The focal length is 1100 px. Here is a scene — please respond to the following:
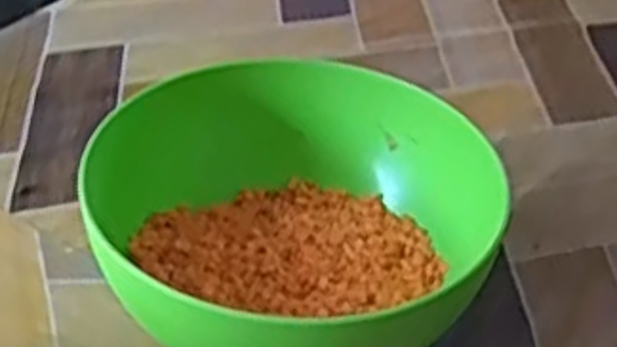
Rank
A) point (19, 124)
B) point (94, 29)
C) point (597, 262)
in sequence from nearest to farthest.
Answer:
point (597, 262)
point (19, 124)
point (94, 29)

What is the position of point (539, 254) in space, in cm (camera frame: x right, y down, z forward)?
(12.2, 4.3, 58.3)

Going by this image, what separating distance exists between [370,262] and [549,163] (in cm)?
18.1

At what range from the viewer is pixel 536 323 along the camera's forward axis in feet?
1.773

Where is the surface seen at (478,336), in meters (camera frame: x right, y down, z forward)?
(0.081, 0.078, 0.523)

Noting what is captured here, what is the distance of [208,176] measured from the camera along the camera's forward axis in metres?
0.559

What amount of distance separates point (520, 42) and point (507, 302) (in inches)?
10.01

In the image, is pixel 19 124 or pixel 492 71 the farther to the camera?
pixel 492 71

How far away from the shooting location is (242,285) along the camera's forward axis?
51.2cm

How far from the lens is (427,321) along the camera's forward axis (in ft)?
1.448

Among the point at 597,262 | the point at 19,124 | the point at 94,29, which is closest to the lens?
the point at 597,262

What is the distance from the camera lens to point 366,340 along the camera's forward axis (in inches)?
17.16

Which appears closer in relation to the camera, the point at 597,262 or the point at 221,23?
the point at 597,262

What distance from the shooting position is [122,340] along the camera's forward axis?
527 mm

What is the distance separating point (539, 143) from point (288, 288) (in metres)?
0.227

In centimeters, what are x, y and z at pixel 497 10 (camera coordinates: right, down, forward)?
(13.4, -11.5, 78.4)

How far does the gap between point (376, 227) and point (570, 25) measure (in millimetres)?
309

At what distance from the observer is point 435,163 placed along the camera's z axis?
0.542 metres

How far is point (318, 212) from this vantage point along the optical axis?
0.554 m

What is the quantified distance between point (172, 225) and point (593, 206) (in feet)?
0.797

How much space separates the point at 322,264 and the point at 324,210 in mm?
41

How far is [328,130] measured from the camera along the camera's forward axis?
574 millimetres
